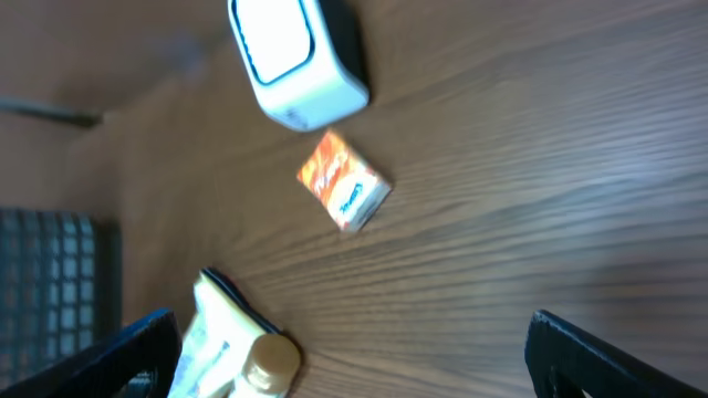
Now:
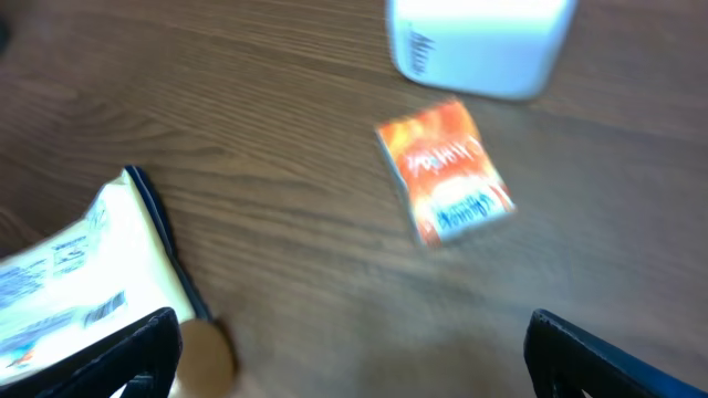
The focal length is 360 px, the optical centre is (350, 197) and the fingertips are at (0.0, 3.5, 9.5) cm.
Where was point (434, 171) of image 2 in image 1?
[326, 185]
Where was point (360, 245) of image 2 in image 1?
[329, 246]
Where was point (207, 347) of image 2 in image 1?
[278, 347]
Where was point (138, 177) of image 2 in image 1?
[209, 272]
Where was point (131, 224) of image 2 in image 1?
[215, 301]
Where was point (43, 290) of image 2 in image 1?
[195, 360]
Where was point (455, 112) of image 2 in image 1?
[326, 141]
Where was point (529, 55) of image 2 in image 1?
[342, 86]
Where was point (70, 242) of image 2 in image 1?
[196, 328]
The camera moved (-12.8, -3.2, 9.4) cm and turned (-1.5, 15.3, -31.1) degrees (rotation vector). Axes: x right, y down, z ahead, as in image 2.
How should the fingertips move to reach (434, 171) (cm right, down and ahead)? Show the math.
In image 1: (326, 185)
Lens distortion: small
With the camera's turn undone = (326, 185) rotated by (1.5, -15.3, 31.1) degrees = (243, 137)
Shift in x = 243 - 434 = -191 px
Pixels from centre = 243 - 350 = -107 px
Depth = (focal length * move right - pixels from centre * move ahead) / shift = (360 * (-12.8) - (-107) * 9.4) / (-191) = (-4608 - (-1005.8)) / (-191) = -3602.2 / (-191) = 18.9 cm
Right of the camera = (x - centre x) * depth / focal length = (434 - 350) * 18.9 / 360 = 4.4 cm
Down from the camera = (y - centre y) * depth / focal length = (171 - 197) * 18.9 / 360 = -1.4 cm
From the fingertips = (right, down, depth) - fingertips = (4.4, -1.4, 18.9) - (0.0, 3.5, 9.5) = (4.4, -4.9, 9.4) cm
Between the fingers? no
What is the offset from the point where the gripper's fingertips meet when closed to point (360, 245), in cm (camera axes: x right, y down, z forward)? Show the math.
In image 1: (329, 246)
Lens distortion: small
With the camera's turn undone = (329, 246) rotated by (1.5, -15.3, 31.1) degrees = (212, 194)
Shift in x = 212 - 360 = -148 px
Pixels from centre = 212 - 350 = -138 px
Depth = (focal length * move right - pixels from centre * move ahead) / shift = (360 * (-12.8) - (-138) * 9.4) / (-148) = (-4608 - (-1297.2)) / (-148) = -3310.8 / (-148) = 22.4 cm
Right of the camera = (x - centre x) * depth / focal length = (360 - 350) * 22.4 / 360 = 0.6 cm
Down from the camera = (y - centre y) * depth / focal length = (245 - 197) * 22.4 / 360 = 3.0 cm
From the fingertips = (right, down, depth) - fingertips = (0.6, 3.0, 22.4) - (0.0, 3.5, 9.5) = (0.6, -0.5, 12.9) cm
Between the fingers? no
